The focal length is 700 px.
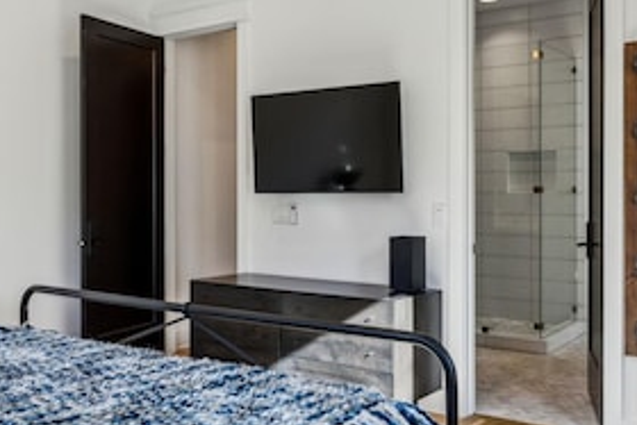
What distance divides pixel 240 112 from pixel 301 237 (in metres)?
0.90

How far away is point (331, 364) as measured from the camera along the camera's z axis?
11.5 ft

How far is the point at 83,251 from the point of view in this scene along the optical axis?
13.8 ft

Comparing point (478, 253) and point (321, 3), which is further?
point (478, 253)

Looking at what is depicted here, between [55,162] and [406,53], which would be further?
[55,162]

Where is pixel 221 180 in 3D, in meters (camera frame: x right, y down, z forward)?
(-0.74, -0.26, 5.50)

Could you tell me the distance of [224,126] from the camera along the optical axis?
5450mm

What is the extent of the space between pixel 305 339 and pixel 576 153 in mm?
2750

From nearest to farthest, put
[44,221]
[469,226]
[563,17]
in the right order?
[469,226]
[44,221]
[563,17]

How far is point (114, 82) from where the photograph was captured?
14.5ft

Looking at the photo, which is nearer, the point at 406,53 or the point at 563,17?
the point at 406,53

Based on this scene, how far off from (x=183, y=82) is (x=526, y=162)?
2.67 meters

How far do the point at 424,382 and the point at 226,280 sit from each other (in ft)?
4.04

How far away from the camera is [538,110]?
17.4 ft

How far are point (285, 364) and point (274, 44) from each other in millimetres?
1886

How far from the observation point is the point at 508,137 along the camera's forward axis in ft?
17.8

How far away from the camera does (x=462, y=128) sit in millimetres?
3497

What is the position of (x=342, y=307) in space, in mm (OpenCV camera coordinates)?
(126, 459, 3396)

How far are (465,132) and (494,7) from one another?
225 cm

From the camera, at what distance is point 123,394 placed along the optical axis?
1609 mm

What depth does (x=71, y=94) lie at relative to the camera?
4421mm

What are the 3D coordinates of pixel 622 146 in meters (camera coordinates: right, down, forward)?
(1.35, -0.29, 2.98)

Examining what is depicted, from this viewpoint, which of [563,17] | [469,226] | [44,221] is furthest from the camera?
[563,17]
